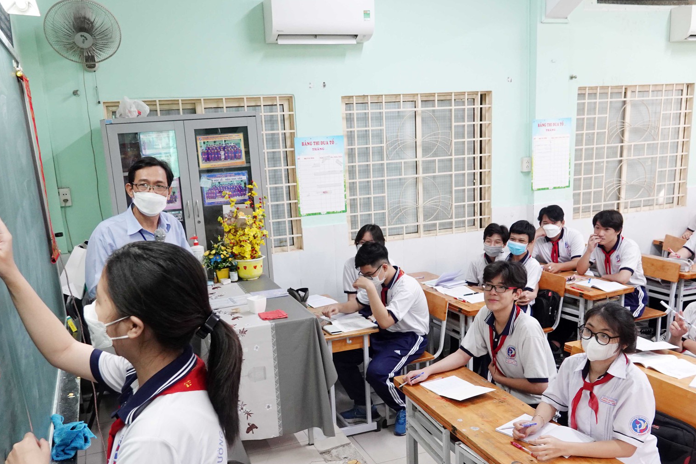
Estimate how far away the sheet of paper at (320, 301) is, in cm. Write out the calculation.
Endpoints: (307, 304), (334, 299)
Physical span ≈ 21.4 cm
Span in pixels = √((334 − 307)² + (304 − 299)²) = 27 px
Focal length ≈ 610 px
Depth = focal length × physical span / span in pixels = 610 × 21.4 / 27 = 483.5 cm
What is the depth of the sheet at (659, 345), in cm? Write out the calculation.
Endpoints: (636, 340), (677, 347)
Physical span ≈ 23.1 cm
Span in pixels = √((677 − 636)² + (347 − 340)²) = 42 px
Depth = focal length × physical span / span in pixels = 610 × 23.1 / 42 = 335.5 cm
